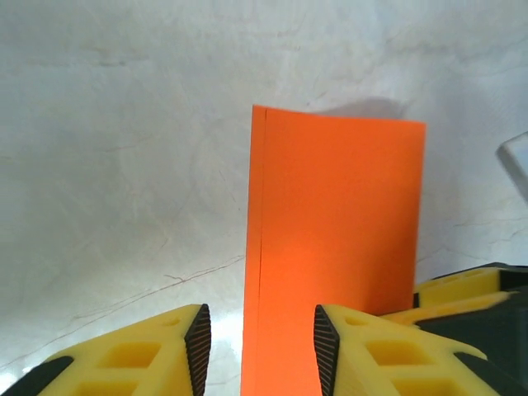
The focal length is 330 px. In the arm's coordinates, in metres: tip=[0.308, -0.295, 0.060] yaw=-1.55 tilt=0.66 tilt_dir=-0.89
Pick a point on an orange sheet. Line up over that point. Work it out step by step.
Orange sheet: at (336, 181)
Where the gripper would land: (205, 281)
Gap right in the image ≈ 0.066 m
Gap up in the image ≈ 0.039 m
Image right, in the arm's axes = (cos(yaw), sin(yaw)) = (cos(-1.55), sin(-1.55)) = (0.021, -1.000)
Image up, in the arm's axes = (-sin(yaw), cos(yaw)) = (1.000, 0.021)
Move = gap right · image right + gap up · image up = 0.066 · (0.021, -1.000) + 0.039 · (1.000, 0.021) = (0.040, -0.065) m
Goal = tip + move = (0.308, -0.295) + (0.040, -0.065) = (0.348, -0.360) m
Distance to move = √(0.040² + (-0.065)²) = 0.076 m
Lined up before the move (within 0.02 m)? 0.076 ≥ 0.02, so no
